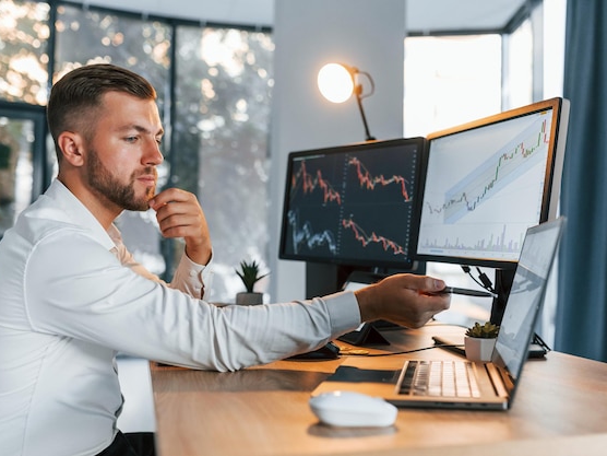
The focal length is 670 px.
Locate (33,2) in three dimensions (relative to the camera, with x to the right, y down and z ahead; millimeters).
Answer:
(-1835, -1527, 4556)

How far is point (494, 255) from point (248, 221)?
12.3 feet

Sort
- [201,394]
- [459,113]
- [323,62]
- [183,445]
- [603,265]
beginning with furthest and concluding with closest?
[459,113], [323,62], [603,265], [201,394], [183,445]

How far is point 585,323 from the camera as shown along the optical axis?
3091 millimetres

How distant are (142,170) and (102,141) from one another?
4.1 inches

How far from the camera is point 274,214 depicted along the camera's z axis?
371 cm

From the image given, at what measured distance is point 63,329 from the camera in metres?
1.13

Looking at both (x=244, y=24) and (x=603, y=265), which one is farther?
(x=244, y=24)

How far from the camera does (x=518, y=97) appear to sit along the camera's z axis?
4.45 m

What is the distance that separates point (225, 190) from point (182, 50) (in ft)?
3.52

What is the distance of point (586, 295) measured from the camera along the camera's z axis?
10.2 feet

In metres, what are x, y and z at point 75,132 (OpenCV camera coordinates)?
(-0.48, -0.20, 1.42)

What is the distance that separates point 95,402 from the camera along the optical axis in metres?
1.22

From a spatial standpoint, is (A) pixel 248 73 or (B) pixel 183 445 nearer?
(B) pixel 183 445

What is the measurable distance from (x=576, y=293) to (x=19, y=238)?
2640mm

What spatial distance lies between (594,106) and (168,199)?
7.35 ft

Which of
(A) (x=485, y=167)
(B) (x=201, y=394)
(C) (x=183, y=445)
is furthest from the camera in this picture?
(A) (x=485, y=167)

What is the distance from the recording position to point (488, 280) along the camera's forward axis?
5.03 ft

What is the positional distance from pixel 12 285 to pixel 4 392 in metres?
0.18

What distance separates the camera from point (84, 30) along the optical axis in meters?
4.72

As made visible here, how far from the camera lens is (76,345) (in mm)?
1192

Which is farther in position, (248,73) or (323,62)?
(248,73)

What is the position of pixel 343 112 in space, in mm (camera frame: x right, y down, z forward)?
(214, -621, 3625)
